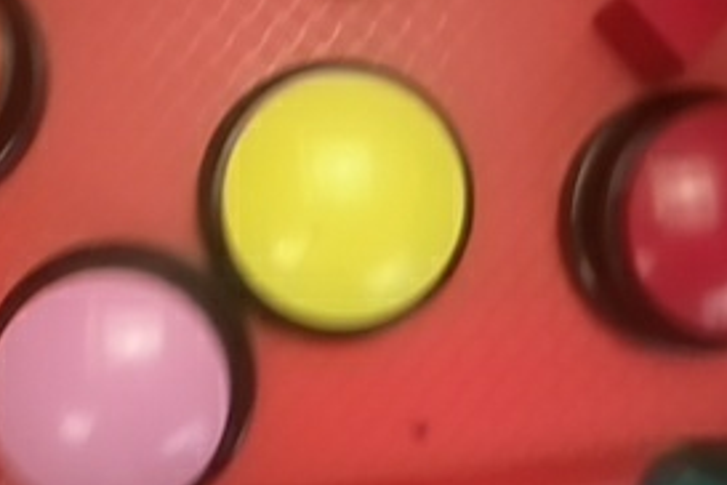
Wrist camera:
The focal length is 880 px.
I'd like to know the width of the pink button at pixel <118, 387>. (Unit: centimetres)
About 7.5cm across.
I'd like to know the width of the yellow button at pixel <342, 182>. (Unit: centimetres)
About 7.4cm across.
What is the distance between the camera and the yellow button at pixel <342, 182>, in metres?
Roughly 0.249m from the viewpoint.
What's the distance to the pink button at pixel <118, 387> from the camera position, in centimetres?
Its depth is about 25.0cm.
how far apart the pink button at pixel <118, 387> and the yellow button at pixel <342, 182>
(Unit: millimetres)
About 86mm.
